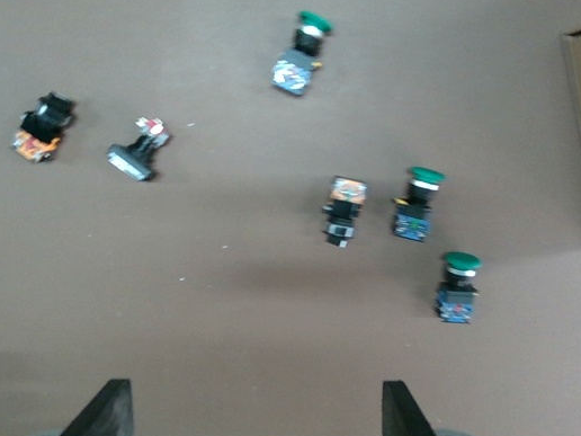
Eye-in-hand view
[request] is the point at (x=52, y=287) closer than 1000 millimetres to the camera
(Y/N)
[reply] Y
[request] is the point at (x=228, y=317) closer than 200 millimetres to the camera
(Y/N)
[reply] N
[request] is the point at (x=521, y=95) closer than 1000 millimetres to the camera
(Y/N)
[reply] Y
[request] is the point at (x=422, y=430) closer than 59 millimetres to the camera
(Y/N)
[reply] N
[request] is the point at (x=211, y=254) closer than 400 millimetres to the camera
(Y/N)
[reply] N
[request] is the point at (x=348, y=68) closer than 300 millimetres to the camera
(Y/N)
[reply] N
